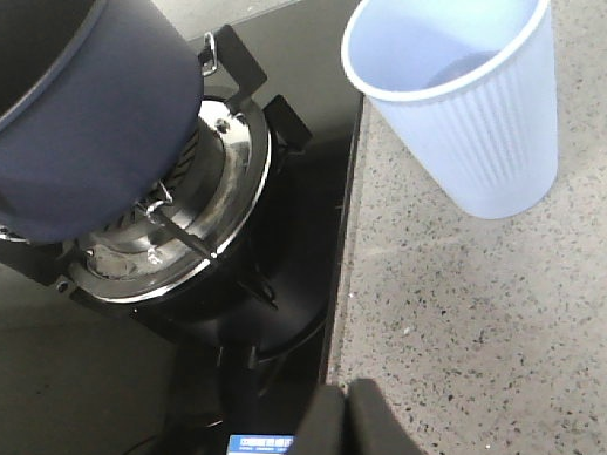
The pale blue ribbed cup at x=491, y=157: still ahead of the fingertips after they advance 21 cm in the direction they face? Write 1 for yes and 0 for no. 0
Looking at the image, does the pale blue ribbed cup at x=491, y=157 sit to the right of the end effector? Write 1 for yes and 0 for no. 1
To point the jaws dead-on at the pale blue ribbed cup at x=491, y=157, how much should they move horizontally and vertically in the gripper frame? 6.2 cm right, 2.9 cm up
